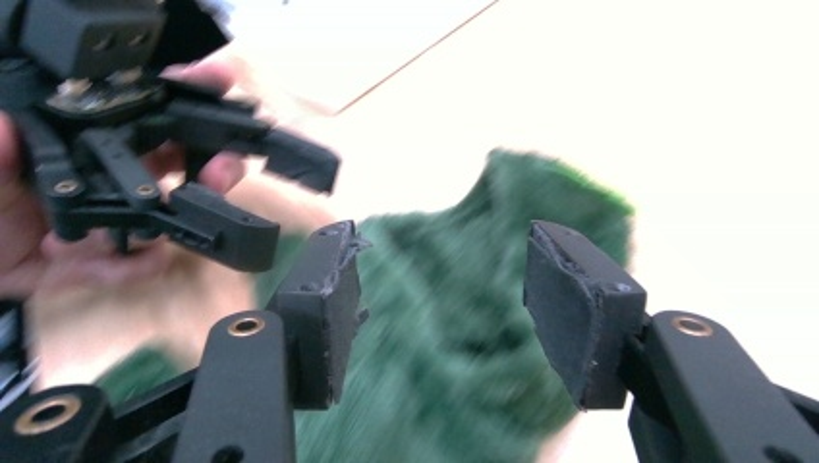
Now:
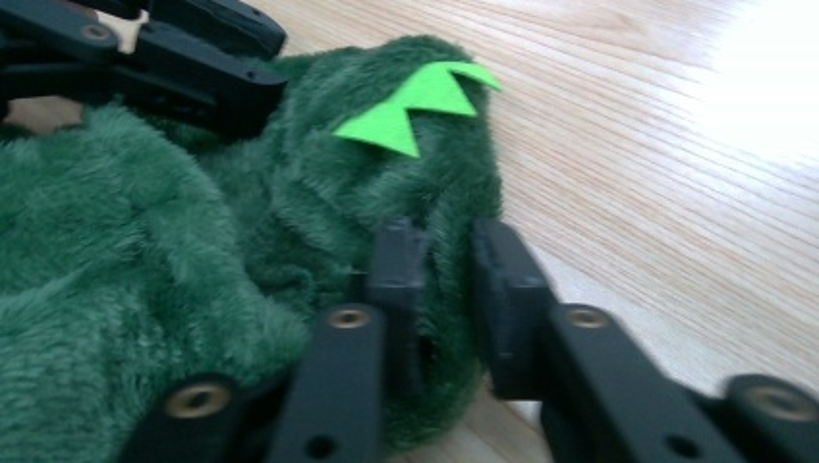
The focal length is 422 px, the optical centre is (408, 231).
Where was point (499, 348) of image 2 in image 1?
on the gripper
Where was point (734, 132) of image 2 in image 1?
out of view
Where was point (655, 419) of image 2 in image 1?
on the gripper
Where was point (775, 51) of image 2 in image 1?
out of view
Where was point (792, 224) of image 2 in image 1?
out of view
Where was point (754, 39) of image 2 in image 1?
out of view
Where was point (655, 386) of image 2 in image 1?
on the gripper
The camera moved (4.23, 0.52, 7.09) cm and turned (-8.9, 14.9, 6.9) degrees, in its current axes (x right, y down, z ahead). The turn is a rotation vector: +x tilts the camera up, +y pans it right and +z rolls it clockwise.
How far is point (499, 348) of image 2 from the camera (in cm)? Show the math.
Match in image 1: it moves with the camera, so can't triangulate
Depth by eye ≈ 7.2 cm
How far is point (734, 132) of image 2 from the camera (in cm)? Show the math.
Match in image 1: out of view, so can't triangulate
Depth by eye ≈ 12.5 cm
